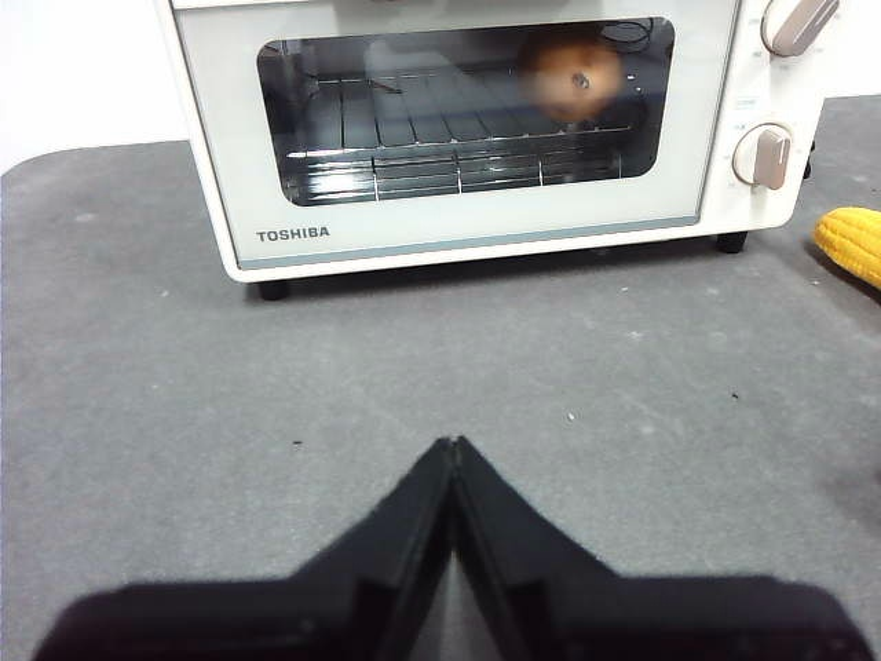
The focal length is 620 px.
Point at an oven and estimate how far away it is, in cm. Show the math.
Position in the image: (468, 241)
Opposite edges: (193, 150), (812, 150)
Apparent span = 812 - 193 = 619 px
Real span: about 35.9 cm
Depth = focal length * real span / apparent span = 620 * 35.9 / 619 = 36.0 cm
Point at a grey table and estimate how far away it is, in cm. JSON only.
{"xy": [208, 400], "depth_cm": 32.5}
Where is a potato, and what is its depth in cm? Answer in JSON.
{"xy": [574, 76], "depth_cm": 34.6}
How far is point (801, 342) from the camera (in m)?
0.351
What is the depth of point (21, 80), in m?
0.650
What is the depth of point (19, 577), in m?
0.241
